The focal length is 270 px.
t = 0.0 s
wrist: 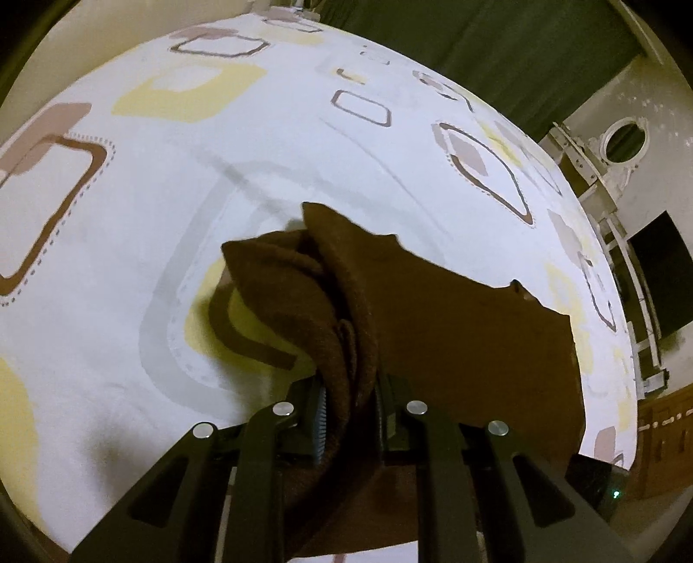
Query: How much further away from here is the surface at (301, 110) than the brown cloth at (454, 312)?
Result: 8.5 cm
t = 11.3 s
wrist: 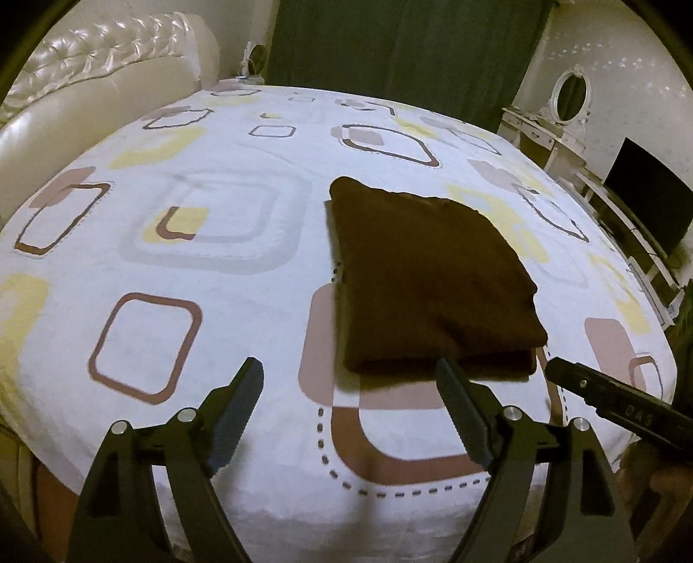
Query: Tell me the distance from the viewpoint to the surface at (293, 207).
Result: 31.9 cm
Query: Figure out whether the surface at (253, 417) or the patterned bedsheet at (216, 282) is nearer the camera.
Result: The surface at (253, 417)
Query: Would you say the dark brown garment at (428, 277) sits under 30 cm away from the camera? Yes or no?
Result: Yes
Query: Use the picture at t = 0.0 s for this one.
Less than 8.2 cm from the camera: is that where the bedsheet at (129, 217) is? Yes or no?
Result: No
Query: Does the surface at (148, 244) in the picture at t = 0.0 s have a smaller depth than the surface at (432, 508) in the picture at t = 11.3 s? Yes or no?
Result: No
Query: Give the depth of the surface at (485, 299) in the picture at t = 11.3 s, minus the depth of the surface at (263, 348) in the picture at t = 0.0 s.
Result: 4.0 cm
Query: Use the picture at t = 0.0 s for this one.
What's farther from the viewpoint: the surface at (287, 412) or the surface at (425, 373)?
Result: The surface at (425, 373)
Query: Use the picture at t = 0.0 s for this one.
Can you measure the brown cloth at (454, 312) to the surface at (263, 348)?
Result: 15.8 cm
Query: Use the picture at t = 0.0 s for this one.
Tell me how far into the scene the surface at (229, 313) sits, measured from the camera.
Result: 16.6 cm
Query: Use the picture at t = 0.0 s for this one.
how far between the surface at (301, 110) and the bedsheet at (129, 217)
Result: 26.4 cm
